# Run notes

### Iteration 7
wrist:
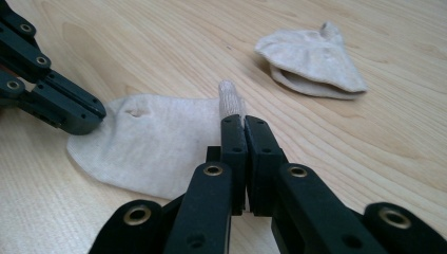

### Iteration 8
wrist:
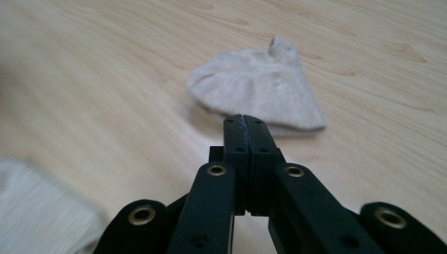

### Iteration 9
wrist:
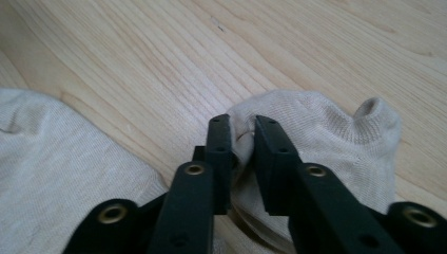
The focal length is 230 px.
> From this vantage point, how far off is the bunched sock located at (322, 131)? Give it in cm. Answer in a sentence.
That's 9 cm.
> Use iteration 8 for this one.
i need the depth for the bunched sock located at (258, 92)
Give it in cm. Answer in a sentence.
I'd say 16 cm.
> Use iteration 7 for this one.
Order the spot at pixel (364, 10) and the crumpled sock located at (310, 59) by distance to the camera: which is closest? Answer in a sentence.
Pretty sure it's the crumpled sock located at (310, 59).
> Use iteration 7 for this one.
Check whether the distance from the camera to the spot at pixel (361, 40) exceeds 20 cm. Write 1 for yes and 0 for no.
1
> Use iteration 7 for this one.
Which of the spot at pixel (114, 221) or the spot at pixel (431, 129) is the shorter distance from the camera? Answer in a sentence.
It's the spot at pixel (114, 221).
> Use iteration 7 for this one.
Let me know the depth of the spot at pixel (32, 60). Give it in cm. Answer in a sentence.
The spot at pixel (32, 60) sits about 13 cm away.
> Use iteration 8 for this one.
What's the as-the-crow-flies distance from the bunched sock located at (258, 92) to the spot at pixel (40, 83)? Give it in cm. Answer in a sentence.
That's roughly 18 cm.
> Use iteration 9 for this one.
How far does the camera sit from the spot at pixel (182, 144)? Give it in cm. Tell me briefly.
Maybe 12 cm.
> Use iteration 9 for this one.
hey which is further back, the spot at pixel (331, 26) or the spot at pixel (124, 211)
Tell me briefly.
The spot at pixel (331, 26).
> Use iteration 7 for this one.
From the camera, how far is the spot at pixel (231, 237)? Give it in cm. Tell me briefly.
About 13 cm.
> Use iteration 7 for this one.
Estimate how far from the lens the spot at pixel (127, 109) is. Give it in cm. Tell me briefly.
Close to 18 cm.
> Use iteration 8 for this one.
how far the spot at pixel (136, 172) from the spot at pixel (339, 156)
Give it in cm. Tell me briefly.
Looks like 14 cm.
